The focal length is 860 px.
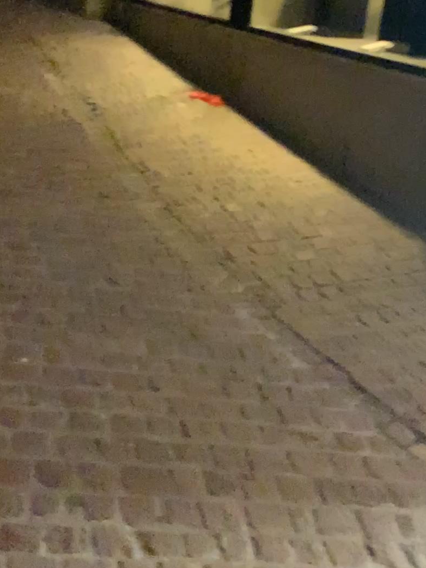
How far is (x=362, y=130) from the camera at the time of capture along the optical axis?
14.8ft

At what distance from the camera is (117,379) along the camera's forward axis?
99.7 inches

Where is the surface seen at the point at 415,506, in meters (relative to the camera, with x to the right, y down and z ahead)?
(0.53, 0.59, 2.29)

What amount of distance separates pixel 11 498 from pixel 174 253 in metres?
1.63

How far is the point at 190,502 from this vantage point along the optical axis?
2.10 m

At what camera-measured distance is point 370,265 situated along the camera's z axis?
362cm

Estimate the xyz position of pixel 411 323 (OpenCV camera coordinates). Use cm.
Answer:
(74, 14, 322)

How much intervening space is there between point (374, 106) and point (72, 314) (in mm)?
2279

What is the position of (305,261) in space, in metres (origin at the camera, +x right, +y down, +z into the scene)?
(0.38, -0.09, 3.58)

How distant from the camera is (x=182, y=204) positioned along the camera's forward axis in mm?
3927

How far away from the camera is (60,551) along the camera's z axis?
1.86 metres

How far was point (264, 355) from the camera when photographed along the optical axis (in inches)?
113

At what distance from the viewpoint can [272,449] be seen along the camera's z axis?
2389mm

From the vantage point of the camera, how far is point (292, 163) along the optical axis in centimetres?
469
